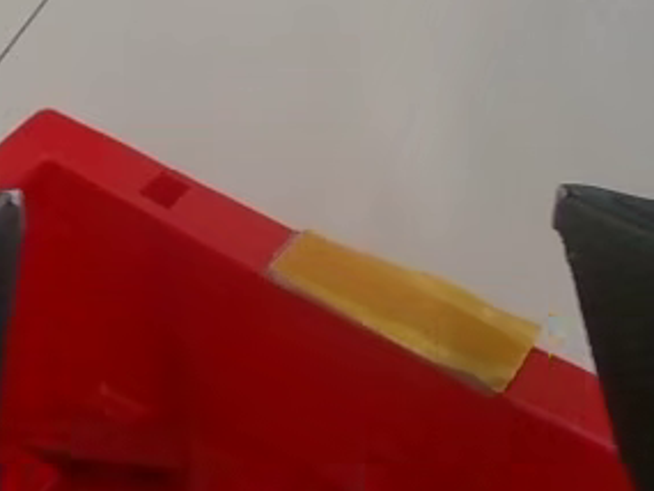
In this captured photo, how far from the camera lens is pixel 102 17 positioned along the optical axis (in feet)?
1.026

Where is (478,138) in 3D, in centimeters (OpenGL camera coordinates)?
(4.5, 3.3, -28.0)

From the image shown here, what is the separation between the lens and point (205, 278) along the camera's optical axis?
158 millimetres

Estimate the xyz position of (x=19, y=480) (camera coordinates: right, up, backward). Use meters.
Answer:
(-0.067, -0.052, -0.199)

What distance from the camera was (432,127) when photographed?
0.282m

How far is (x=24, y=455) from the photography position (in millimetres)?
200

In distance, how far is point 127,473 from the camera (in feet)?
0.662

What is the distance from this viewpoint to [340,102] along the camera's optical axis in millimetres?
287

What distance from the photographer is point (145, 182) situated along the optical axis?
0.523ft

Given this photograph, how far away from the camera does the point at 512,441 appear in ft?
0.442

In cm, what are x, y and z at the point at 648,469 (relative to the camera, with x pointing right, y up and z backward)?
(2.8, -2.0, -8.8)

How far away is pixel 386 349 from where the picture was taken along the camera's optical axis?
0.458 ft
